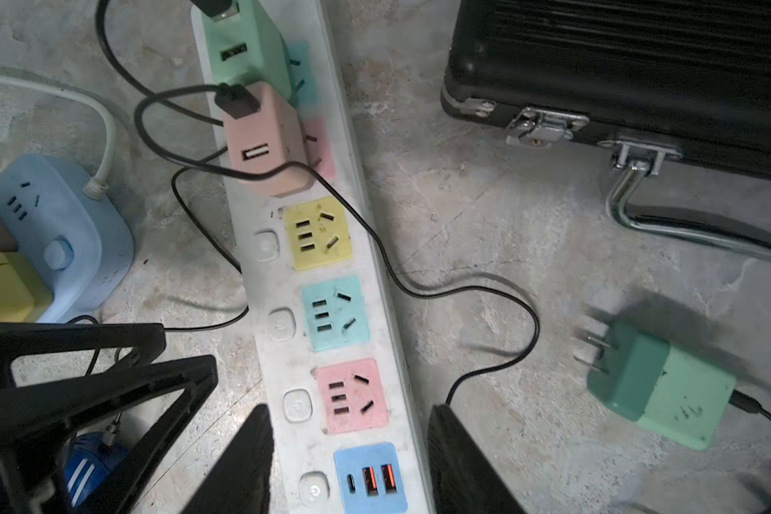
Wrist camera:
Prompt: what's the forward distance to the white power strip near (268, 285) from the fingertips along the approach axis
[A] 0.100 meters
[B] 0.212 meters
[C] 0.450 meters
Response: [A] 0.100 meters

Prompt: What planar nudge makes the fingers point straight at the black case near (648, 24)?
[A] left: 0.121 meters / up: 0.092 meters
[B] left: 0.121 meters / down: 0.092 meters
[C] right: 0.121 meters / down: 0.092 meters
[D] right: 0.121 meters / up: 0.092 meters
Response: [D] right: 0.121 meters / up: 0.092 meters

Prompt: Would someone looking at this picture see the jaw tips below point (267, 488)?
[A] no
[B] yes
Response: [A] no

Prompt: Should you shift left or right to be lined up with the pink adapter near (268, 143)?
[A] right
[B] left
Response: [B] left

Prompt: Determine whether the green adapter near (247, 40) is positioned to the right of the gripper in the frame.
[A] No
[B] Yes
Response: [A] No

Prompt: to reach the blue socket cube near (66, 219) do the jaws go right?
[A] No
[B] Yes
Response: [A] No

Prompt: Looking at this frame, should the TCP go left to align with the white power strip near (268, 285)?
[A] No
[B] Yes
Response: [B] Yes

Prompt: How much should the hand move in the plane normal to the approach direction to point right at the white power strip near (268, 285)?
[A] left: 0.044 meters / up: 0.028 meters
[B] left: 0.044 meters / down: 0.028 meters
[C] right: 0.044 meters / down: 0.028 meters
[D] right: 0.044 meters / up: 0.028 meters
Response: [B] left: 0.044 meters / down: 0.028 meters

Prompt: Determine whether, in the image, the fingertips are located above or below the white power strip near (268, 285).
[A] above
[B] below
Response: [B] below

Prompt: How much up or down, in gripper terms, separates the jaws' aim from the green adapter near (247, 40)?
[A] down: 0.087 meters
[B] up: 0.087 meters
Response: [B] up: 0.087 meters

